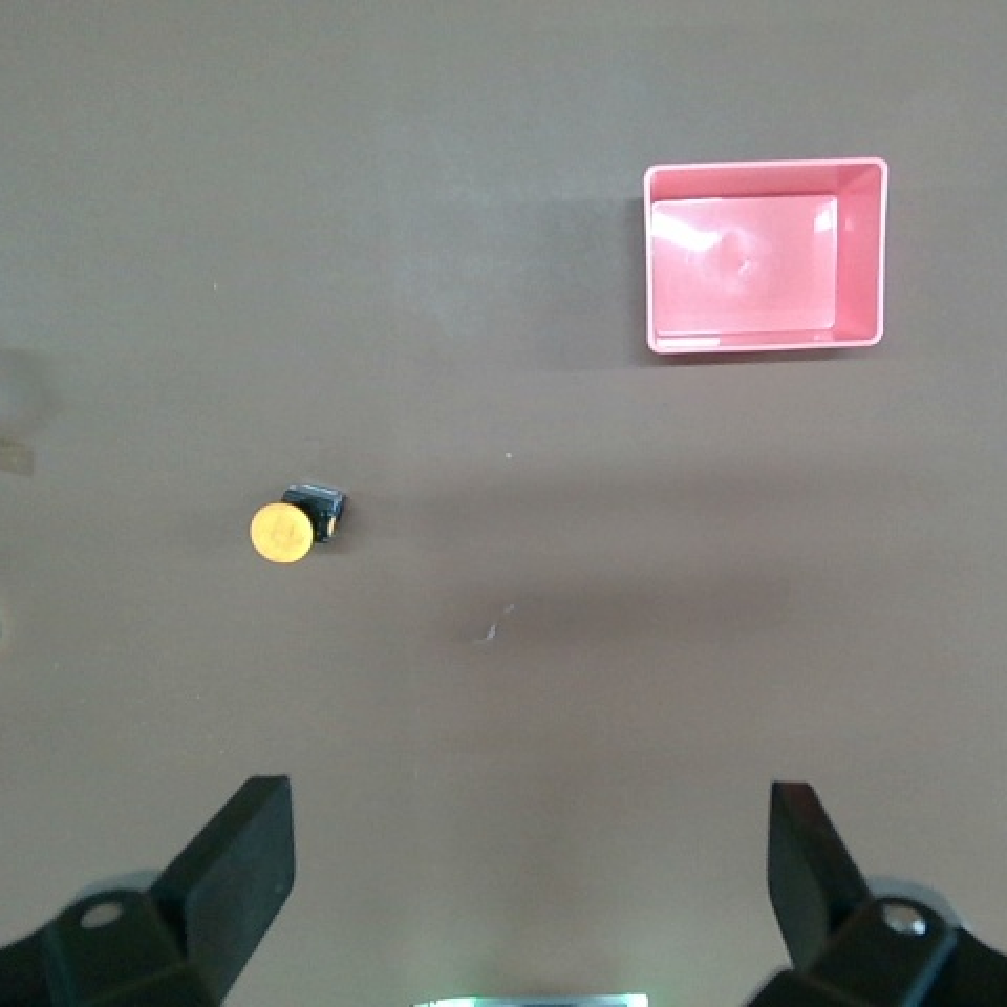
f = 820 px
Prompt: Before I do anything, I need to know how wide the yellow button @ x=282, y=529 is.
Response: roughly 38 millimetres

Prompt: Estimate the camera's range to the yellow button @ x=282, y=529.
Response: It's 509 millimetres away.

Prompt: What's the range from the camera to the pink bin @ x=766, y=250?
Response: It's about 550 millimetres away.

